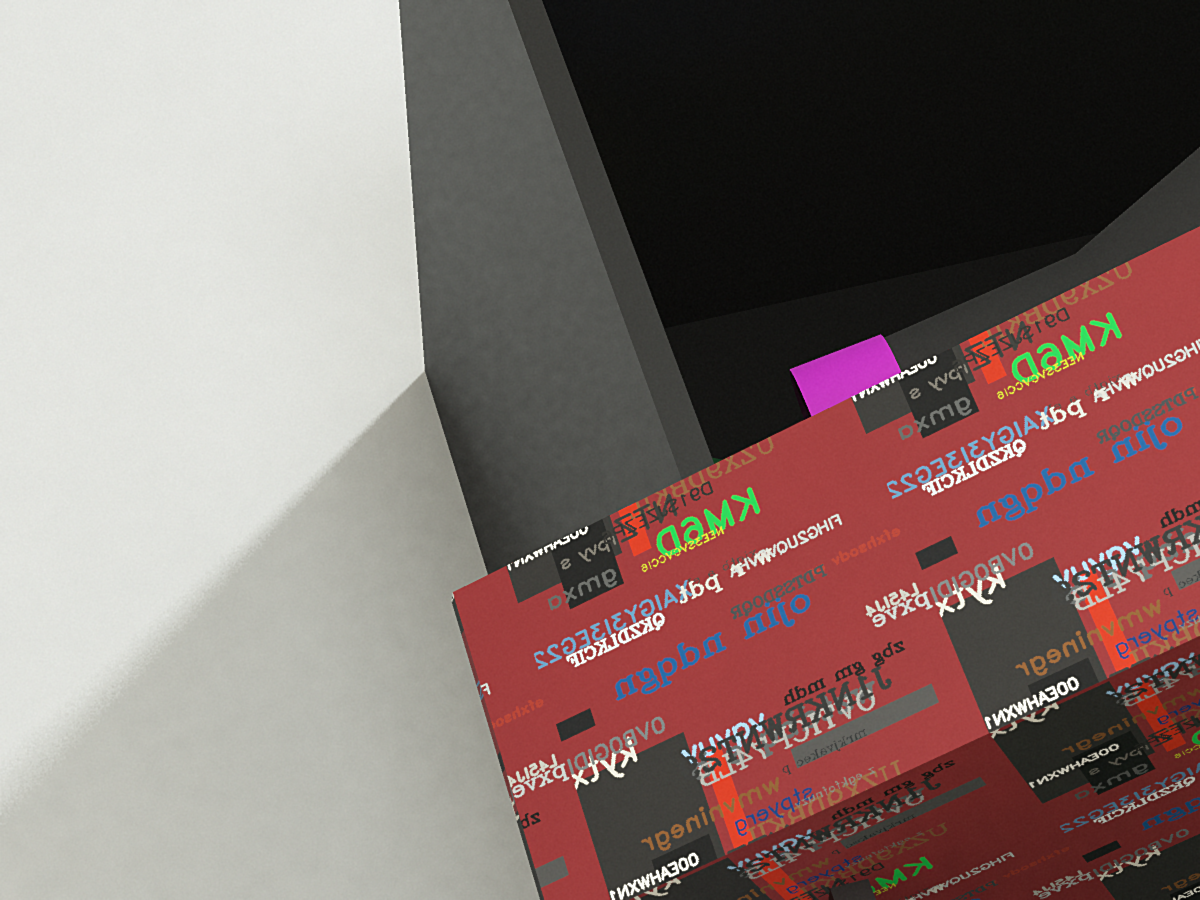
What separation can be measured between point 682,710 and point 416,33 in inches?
9.66

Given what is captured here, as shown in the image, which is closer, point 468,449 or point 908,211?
point 468,449

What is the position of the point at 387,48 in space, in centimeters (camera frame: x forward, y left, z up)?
(77.3, 5.5, 10.4)

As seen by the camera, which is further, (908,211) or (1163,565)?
(908,211)

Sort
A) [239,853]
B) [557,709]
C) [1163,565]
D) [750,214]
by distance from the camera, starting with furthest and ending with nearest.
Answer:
[750,214] > [239,853] > [557,709] > [1163,565]

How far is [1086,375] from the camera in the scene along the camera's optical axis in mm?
384

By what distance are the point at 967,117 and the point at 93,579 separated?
0.225m

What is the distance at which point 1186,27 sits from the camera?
680 mm

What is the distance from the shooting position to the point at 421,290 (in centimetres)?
68.3

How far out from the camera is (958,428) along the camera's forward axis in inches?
15.27

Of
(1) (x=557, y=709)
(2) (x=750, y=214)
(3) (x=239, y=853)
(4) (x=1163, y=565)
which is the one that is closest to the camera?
(4) (x=1163, y=565)

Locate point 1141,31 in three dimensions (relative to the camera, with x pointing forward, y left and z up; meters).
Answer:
(0.677, -0.122, 0.095)

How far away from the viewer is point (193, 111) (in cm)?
76.0

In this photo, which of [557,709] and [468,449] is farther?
[468,449]

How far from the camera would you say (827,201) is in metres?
0.695

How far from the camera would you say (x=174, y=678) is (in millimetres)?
663

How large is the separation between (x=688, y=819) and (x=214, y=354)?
36.0 cm

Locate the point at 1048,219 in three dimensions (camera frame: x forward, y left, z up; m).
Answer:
(0.724, -0.109, 0.056)

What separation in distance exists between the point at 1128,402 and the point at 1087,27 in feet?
1.006

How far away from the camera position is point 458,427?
672 mm

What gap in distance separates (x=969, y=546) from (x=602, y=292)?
3.78 inches

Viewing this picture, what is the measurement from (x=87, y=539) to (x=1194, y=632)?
0.374 m

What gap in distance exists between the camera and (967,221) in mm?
716
